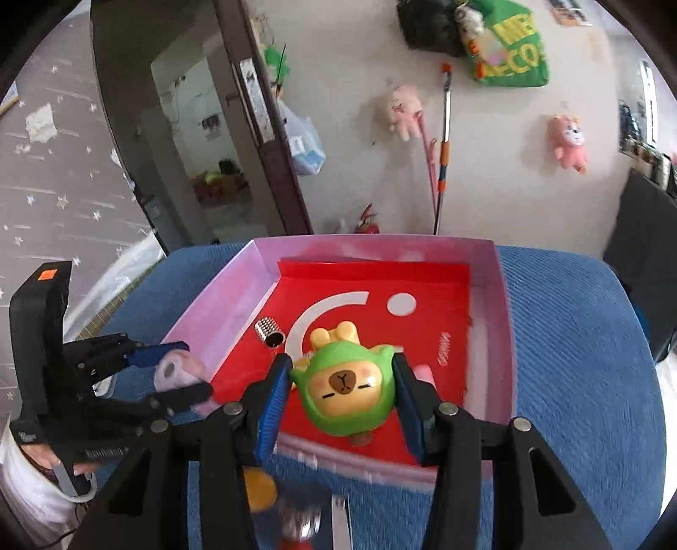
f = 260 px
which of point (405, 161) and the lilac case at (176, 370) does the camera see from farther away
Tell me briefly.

Point (405, 161) is farther.

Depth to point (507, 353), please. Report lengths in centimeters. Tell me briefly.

I'd estimate 15 cm.

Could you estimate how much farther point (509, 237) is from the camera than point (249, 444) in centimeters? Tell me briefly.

Close to 99 cm.

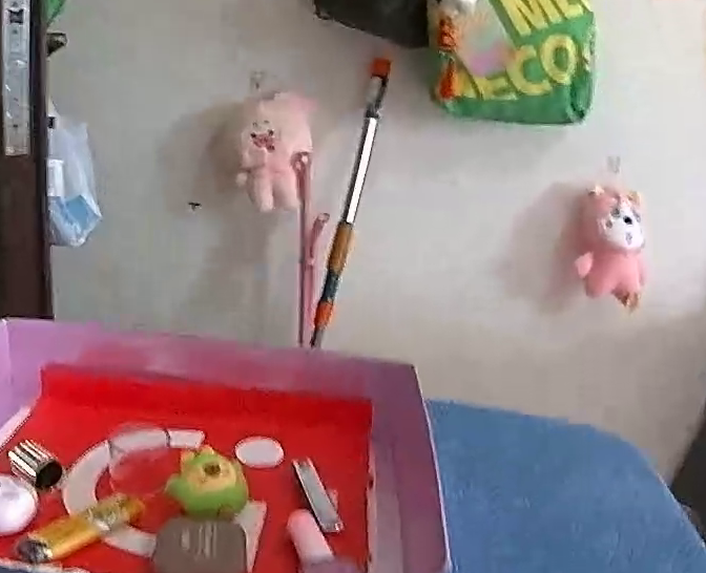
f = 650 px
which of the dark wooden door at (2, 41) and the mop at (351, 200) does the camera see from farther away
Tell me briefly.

The mop is farther.

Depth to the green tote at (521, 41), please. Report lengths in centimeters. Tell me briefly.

I'd estimate 111 cm.

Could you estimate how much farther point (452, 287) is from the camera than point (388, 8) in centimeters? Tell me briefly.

Close to 27 cm.

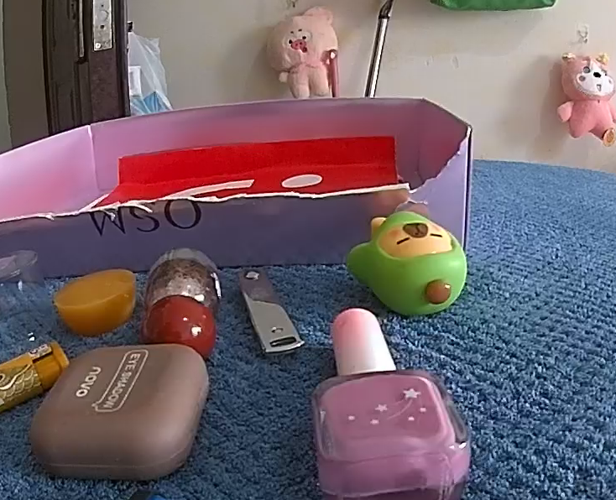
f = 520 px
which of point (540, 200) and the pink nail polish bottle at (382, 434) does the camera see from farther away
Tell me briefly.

Point (540, 200) is farther.

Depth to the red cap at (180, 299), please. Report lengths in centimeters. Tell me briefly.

I'd estimate 17 cm.

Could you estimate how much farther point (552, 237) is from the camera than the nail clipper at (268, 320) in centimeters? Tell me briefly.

Close to 10 cm.

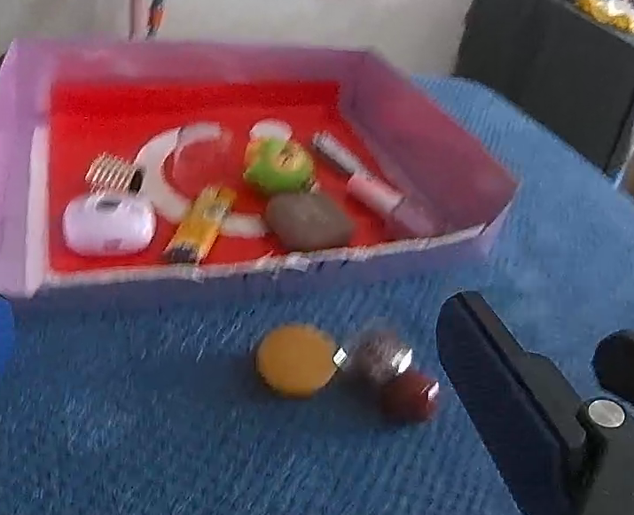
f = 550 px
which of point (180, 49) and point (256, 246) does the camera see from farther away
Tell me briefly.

Point (180, 49) is farther.

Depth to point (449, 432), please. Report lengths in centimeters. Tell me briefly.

I'd estimate 26 cm.

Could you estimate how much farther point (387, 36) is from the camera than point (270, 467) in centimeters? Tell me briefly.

Close to 128 cm.

